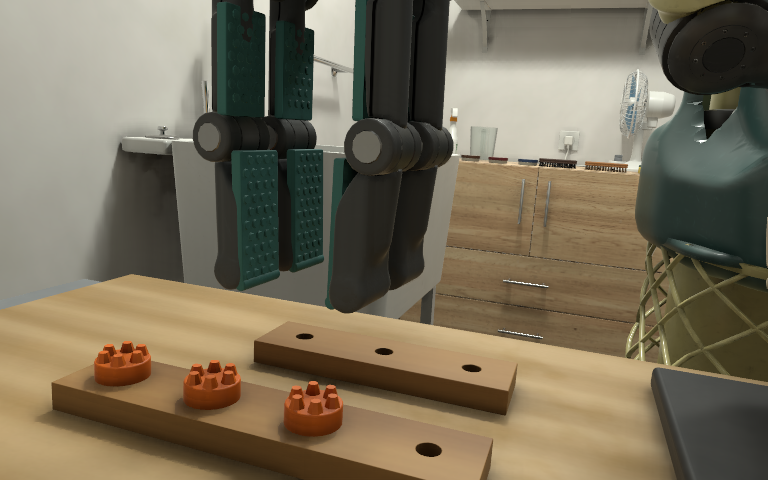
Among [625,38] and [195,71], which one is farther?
[625,38]

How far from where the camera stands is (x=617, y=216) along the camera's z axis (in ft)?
6.688

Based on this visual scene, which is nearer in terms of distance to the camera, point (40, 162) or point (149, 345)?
point (149, 345)

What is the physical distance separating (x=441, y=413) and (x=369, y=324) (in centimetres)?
12.1

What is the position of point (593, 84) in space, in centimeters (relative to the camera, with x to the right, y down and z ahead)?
(90.8, -67.4, 245.2)

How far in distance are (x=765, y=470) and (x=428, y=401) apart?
0.130 m

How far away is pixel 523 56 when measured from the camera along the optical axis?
253.1cm

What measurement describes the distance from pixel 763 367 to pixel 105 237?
1.233 metres

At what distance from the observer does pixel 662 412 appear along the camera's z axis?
0.250m

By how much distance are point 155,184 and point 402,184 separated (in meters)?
1.216

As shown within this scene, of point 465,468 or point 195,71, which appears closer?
point 465,468

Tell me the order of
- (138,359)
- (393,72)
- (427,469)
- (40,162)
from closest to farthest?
(393,72) → (427,469) → (138,359) → (40,162)

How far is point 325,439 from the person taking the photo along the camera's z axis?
20.1cm

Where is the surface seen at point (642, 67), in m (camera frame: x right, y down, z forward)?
(1.087, -0.726, 2.380)

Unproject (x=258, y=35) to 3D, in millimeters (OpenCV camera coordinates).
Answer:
(-41, -67, 186)

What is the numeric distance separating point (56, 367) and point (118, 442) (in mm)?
85

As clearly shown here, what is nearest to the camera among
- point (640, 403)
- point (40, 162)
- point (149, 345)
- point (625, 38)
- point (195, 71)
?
point (640, 403)

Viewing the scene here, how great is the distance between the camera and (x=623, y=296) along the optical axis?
2.072 meters

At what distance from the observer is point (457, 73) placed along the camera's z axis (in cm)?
263.8

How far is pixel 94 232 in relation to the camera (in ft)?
3.721

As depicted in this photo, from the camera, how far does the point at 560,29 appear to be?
2.464m

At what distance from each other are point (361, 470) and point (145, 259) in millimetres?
1213

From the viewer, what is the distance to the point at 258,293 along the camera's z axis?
1129 millimetres
